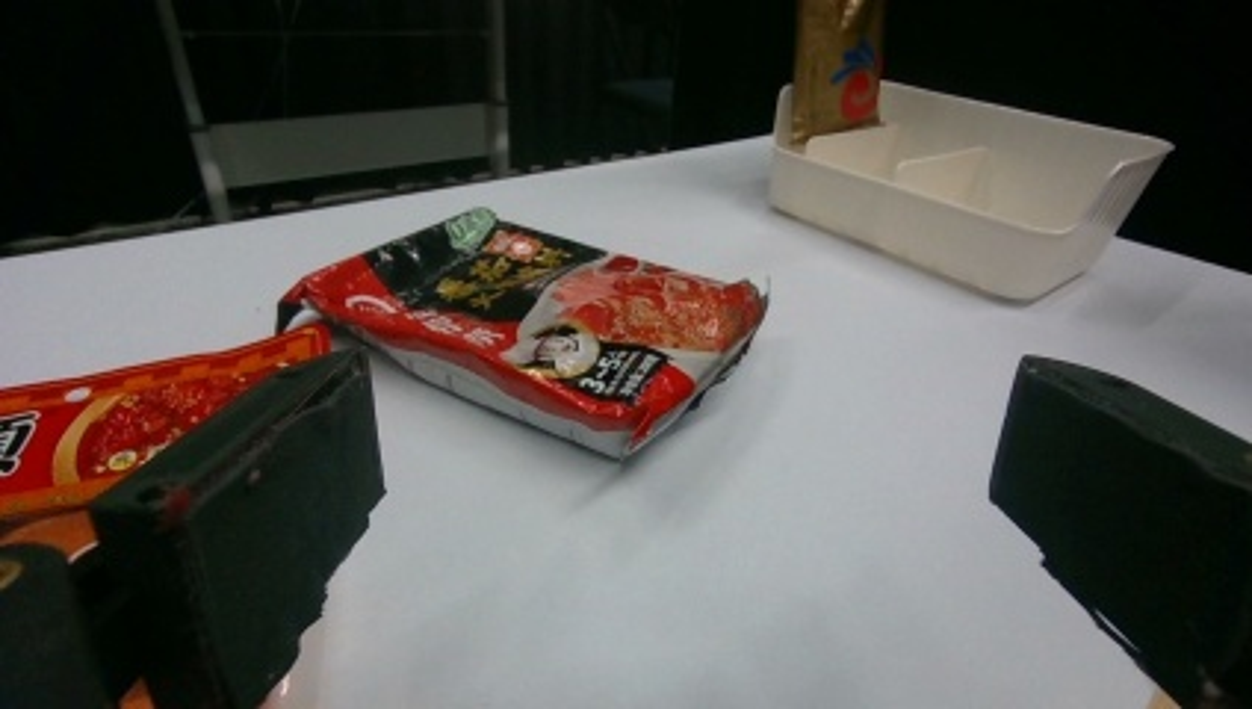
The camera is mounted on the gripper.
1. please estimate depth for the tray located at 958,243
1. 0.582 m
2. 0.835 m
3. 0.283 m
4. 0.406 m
4
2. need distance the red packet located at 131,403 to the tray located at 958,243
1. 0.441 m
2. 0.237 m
1
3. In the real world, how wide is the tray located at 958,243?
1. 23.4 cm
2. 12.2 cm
1
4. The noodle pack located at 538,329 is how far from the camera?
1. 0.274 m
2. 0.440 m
1
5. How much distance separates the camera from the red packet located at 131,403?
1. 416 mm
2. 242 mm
2
